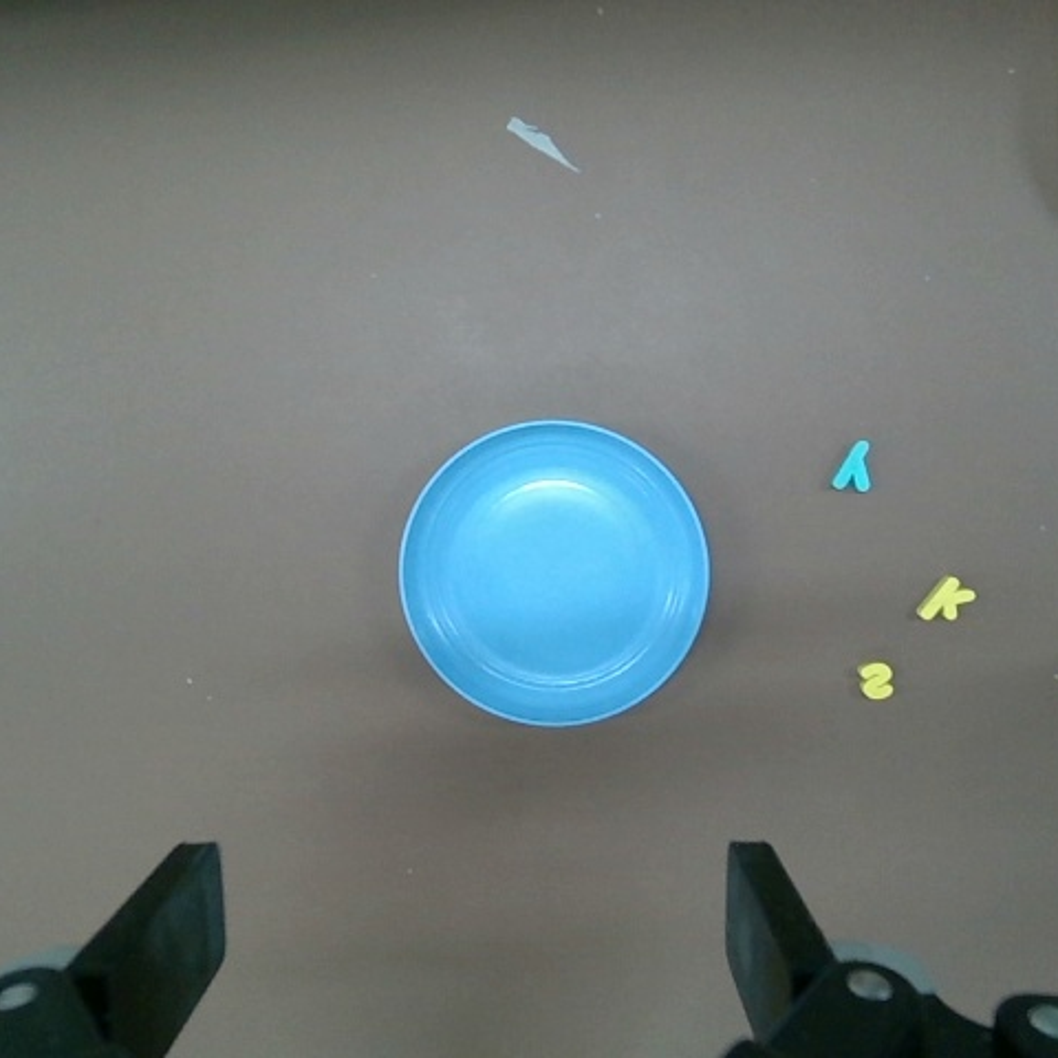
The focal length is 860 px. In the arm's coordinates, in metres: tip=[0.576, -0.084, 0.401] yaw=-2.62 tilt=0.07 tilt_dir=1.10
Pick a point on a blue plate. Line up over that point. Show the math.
Blue plate: at (552, 571)
Spot straight below the gripper: (552, 555)
Offset right in the picture ≈ 0.000 m
Offset up in the picture ≈ -0.012 m
Picture right, in the arm's axes = (cos(yaw), sin(yaw)) = (cos(-2.62), sin(-2.62)) = (-0.867, -0.498)
Picture up, in the arm's axes = (-sin(yaw), cos(yaw)) = (0.498, -0.867)
Move = offset right · picture right + offset up · picture up = 0.000 · (-0.867, -0.498) + (-0.012) · (0.498, -0.867) = (-0.006, 0.010) m
New position = tip + move = (0.576, -0.084) + (-0.006, 0.010) = (0.570, -0.074) m
Distance to move = √((-0.006)² + 0.010²) = 0.012 m
Lined up to begin with (within 0.02 m)? 0.012 < 0.02, so yes
